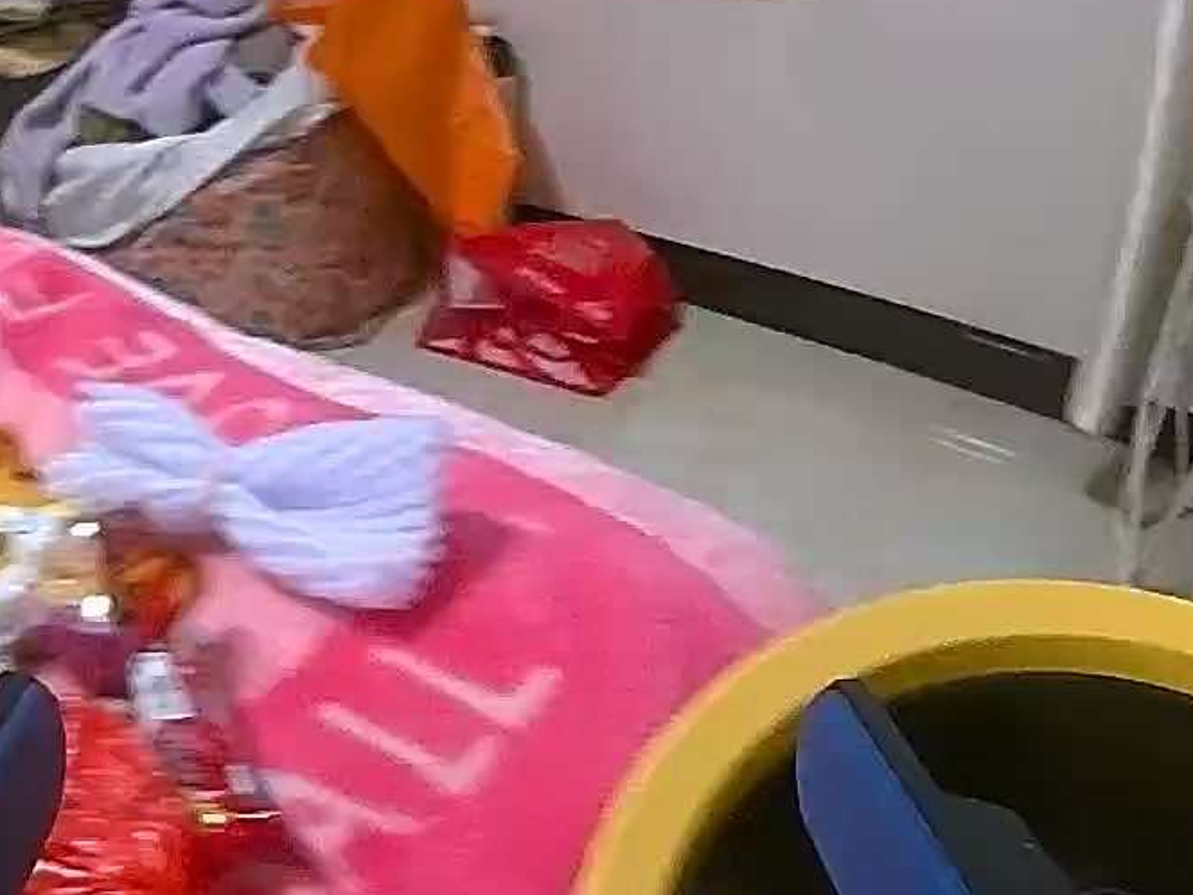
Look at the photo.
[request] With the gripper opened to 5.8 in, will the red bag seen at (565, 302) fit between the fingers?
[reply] Nope.
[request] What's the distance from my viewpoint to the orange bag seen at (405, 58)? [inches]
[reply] I'd say 59.0 in.
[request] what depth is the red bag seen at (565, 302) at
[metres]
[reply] The red bag seen at (565, 302) sits about 1.504 m away.
